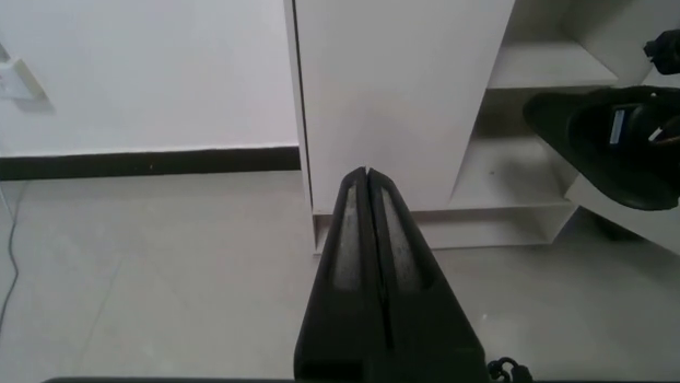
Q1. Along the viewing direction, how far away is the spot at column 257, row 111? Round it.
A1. 63 centimetres or so.

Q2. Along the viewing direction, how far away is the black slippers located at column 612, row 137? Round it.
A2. 31 centimetres or so.

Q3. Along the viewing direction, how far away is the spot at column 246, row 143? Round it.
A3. 67 centimetres or so.

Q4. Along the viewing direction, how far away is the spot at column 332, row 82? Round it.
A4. 36 centimetres or so.

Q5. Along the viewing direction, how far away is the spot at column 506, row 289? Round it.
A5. 58 centimetres or so.

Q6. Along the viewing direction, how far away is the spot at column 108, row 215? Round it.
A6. 64 centimetres or so.

